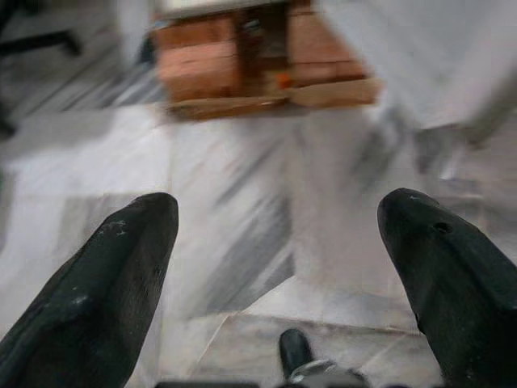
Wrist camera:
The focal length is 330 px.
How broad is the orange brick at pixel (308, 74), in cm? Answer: Looks like 5.0 centimeters.
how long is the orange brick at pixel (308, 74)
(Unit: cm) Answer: That's around 10.8 centimeters.
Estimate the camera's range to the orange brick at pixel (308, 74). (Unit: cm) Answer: About 82.0 centimeters.
